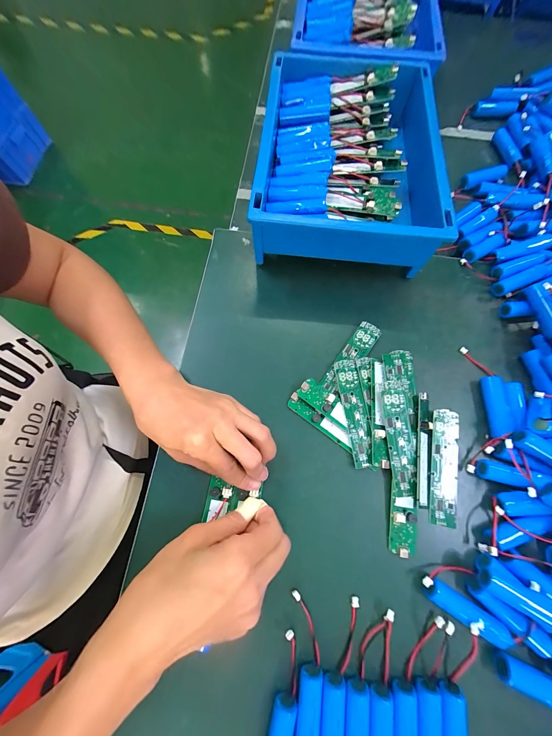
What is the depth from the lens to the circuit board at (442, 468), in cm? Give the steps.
Edge pixels: (446, 409), (442, 526)
Real size across the view ≈ 12.3 cm
Size in the image = √((446 − 442)² + (526 − 409)²) = 117 px
Focal length ≈ 260 px
Distance = focal length × real size ÷ size in the image = 260 × 12.3 ÷ 117 = 27.3 cm
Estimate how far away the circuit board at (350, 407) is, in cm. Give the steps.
Edge pixels: (344, 359), (368, 468)
Real size across the view ≈ 12.2 cm
Size in the image = √((368 − 344)² + (468 − 359)²) = 112 px
Distance = focal length × real size ÷ size in the image = 260 × 12.2 ÷ 112 = 28.3 cm
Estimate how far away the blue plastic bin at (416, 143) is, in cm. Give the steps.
Edge pixels: (351, 57), (351, 262)
Real size across the view ≈ 27.4 cm
Size in the image = 262 − 57 = 205 px
Distance = focal length × real size ÷ size in the image = 260 × 27.4 ÷ 205 = 34.8 cm
